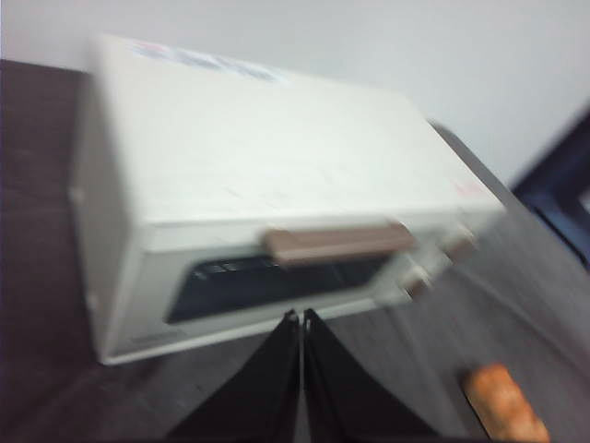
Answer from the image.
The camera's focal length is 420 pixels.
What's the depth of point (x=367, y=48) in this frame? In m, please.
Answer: 0.825
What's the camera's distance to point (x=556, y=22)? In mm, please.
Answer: 993
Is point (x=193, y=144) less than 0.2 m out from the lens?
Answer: No.
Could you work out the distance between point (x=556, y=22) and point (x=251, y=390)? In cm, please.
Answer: 121.1
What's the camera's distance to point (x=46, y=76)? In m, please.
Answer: 0.601
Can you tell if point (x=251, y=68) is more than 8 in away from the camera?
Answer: Yes.
